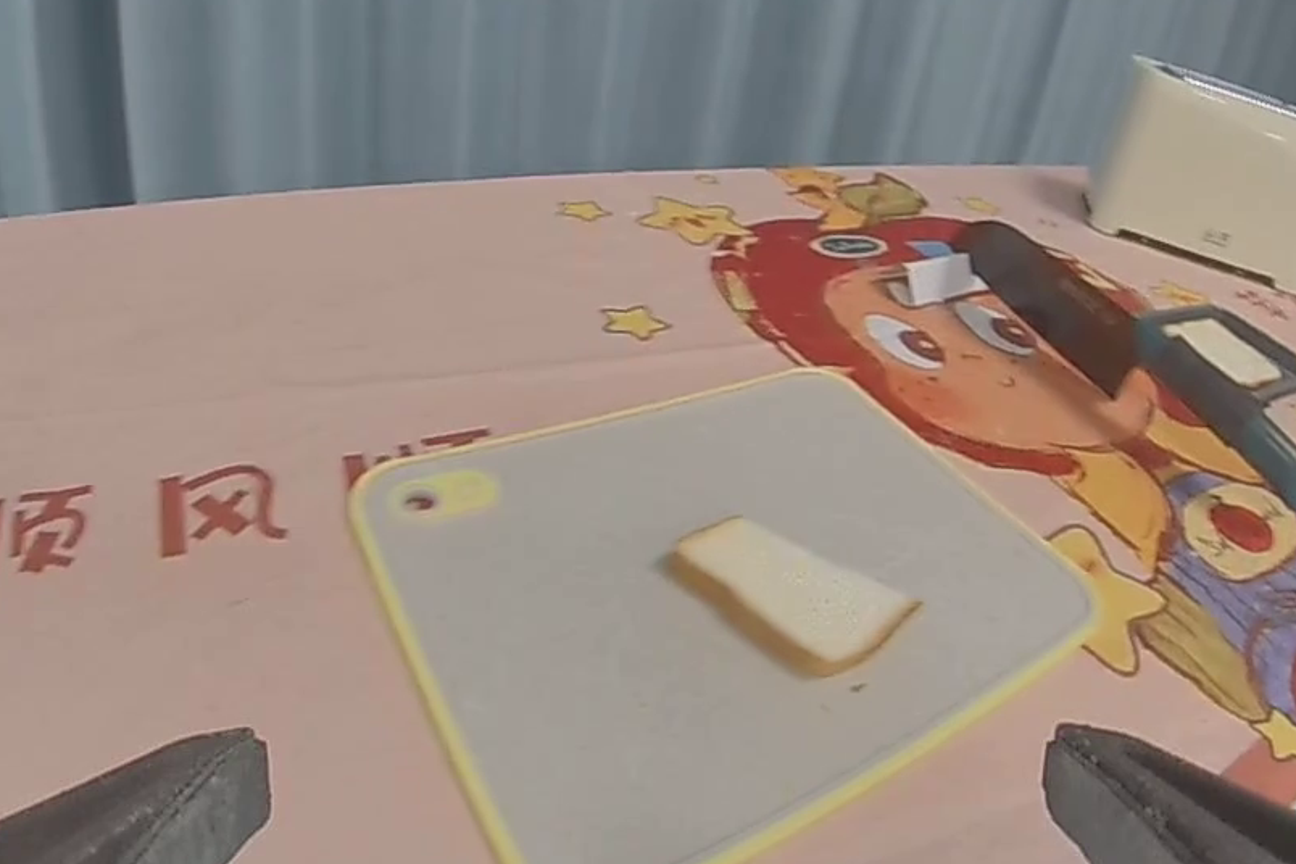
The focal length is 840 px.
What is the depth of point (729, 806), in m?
0.224
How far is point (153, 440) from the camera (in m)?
0.330
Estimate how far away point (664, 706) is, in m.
0.253
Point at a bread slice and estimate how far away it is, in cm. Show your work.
Location: (793, 602)
Endpoints: (674, 548), (880, 644)
Size in the image = √((880 − 674)² + (644 − 548)²) = 227 px
True size ≈ 8.0 cm
Depth = focal length × true size / size in the image = 840 × 8.0 / 227 = 29.6 cm
